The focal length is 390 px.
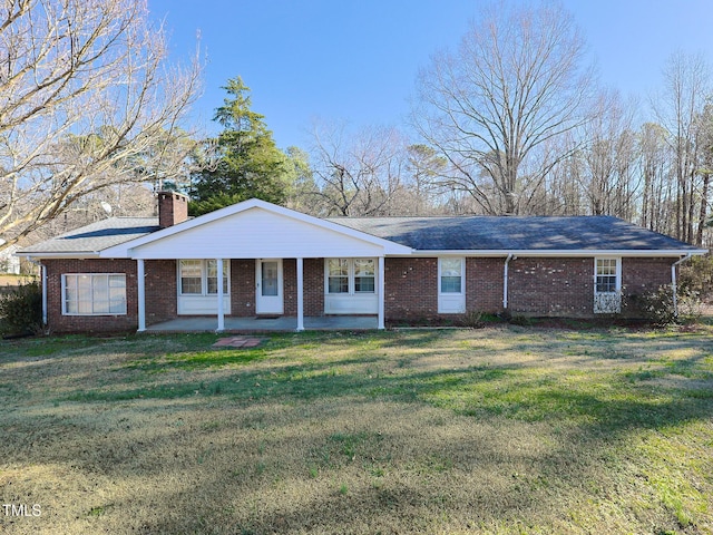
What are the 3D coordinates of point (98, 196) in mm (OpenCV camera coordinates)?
(-11506, -3156, 17516)

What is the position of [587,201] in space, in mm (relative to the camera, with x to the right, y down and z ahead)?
(16504, -4732, 28031)

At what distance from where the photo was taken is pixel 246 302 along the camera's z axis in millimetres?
13383

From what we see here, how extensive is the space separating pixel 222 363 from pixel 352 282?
628 cm

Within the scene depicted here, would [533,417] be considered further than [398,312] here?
No

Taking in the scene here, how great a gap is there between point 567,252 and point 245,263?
1048cm

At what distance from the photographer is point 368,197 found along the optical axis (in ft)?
102

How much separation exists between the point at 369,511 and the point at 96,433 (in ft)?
11.6

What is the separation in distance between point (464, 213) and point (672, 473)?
31.4m

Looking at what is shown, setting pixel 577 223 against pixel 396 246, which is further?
pixel 577 223

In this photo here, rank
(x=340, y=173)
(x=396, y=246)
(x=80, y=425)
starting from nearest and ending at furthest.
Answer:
(x=80, y=425)
(x=396, y=246)
(x=340, y=173)

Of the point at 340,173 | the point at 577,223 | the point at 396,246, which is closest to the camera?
the point at 396,246

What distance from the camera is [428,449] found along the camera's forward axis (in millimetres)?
4137

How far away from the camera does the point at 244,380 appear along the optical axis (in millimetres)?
6770

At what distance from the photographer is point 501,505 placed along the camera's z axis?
10.5 feet

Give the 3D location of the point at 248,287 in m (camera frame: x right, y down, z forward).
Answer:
(-3.66, 0.66, 13.38)

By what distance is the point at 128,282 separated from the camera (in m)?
12.8

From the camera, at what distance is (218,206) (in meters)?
26.6

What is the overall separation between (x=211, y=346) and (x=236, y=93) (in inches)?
1039

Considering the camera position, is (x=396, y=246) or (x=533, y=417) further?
(x=396, y=246)

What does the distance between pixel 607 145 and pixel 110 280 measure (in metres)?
29.7

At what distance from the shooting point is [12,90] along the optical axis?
505 cm

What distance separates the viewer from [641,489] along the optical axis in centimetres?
345
